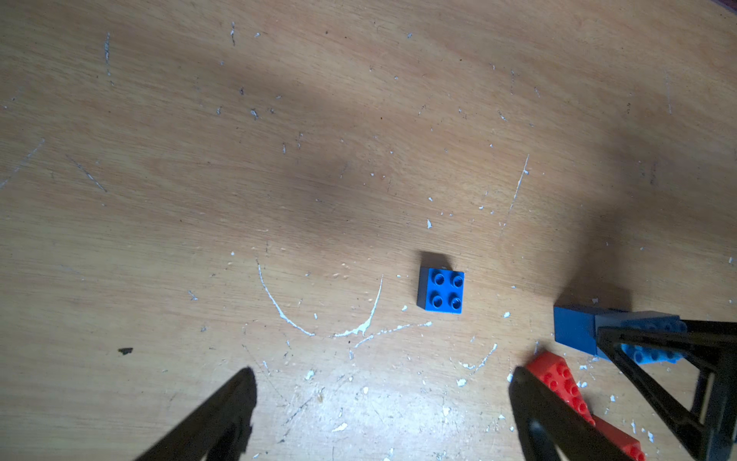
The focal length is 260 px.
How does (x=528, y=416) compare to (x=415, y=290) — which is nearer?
(x=528, y=416)

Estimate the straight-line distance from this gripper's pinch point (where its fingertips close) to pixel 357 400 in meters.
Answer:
0.139

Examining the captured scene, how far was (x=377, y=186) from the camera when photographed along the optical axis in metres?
0.224

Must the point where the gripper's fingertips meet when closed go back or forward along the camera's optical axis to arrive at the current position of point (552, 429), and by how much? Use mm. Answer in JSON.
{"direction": "back", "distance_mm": 24}

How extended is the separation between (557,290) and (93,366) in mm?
382

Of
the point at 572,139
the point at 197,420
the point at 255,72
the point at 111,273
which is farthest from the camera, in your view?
the point at 572,139

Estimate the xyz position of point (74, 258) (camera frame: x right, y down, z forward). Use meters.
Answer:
(-0.206, 0.016, 0.175)

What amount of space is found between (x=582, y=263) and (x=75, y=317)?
425mm

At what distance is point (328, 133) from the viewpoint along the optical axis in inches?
8.57

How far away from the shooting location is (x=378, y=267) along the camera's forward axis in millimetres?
220

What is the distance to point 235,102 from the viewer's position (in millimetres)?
203

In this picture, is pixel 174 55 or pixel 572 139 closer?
pixel 174 55

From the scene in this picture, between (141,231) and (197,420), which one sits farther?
(141,231)

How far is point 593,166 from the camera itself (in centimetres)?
27.8

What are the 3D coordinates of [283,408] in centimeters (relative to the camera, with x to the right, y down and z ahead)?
(-7.2, 12.5, 19.7)

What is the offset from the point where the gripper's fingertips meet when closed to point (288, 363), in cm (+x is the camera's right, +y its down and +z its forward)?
(-6.8, 4.4, 10.5)

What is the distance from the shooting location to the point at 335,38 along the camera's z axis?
224 millimetres

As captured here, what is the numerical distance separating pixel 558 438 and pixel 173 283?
22.9 cm

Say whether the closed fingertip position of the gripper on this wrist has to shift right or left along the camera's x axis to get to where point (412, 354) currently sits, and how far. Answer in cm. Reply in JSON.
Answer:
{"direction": "right", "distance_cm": 3.0}

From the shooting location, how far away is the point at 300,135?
0.212 metres

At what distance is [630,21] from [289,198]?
1.426 ft

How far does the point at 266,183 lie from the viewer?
0.671ft

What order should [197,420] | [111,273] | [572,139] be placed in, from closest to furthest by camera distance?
1. [197,420]
2. [111,273]
3. [572,139]

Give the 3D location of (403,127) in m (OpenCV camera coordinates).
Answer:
(0.024, -0.089, 0.233)

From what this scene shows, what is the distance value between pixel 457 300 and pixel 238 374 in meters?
0.170

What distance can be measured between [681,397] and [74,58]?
2.069ft

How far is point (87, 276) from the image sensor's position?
176 millimetres
